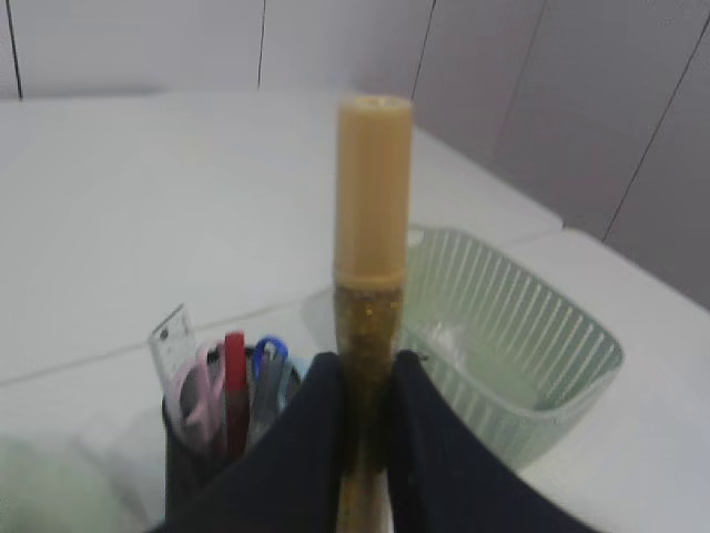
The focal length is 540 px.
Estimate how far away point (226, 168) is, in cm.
76.2
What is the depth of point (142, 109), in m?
0.880
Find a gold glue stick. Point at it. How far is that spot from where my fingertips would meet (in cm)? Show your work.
Where the fingertips would meet: at (365, 392), depth ~ 12.0 cm
Gold glue stick: at (373, 122), depth ~ 9.2 cm
Forward = object depth - fingertip depth = 9.2 - 12.0 = -2.8 cm
Right of the fingertips ~ 0.1 cm
Down from the fingertips ~ -5.3 cm
Total distance = sqrt(forward**2 + right**2 + down**2) = sqrt((-2.8)**2 + 0.1**2 + (-5.3)**2) = 6.0 cm
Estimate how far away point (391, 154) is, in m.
0.094
